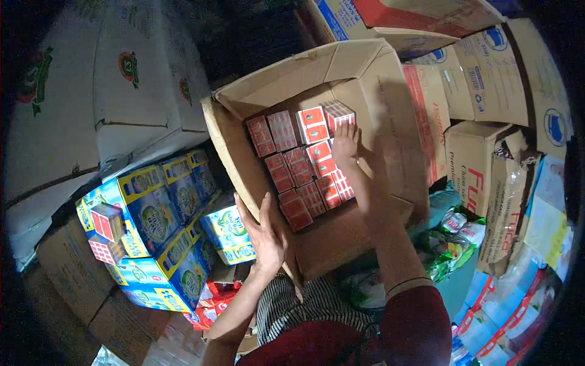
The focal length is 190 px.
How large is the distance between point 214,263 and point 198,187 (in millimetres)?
352

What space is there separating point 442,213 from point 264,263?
1.990 feet

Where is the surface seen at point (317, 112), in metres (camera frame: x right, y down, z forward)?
(0.080, -0.228, 0.566)

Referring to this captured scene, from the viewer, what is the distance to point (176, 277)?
45.2cm

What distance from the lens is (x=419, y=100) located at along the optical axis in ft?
1.656

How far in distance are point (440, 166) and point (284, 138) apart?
2.006 feet

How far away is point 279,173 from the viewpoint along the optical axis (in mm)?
649

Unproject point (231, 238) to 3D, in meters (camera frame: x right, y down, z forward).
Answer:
(-0.244, 0.217, 0.694)

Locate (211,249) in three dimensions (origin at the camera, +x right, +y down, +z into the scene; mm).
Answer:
(-347, 281, 719)

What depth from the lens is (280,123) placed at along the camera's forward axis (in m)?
0.613

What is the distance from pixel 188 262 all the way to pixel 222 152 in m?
0.485

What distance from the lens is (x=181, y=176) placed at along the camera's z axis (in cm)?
66.5

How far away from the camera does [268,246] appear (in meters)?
0.317

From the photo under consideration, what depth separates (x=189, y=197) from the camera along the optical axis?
68.5 cm

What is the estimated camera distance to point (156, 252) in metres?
0.413

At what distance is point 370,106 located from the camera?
1.521ft
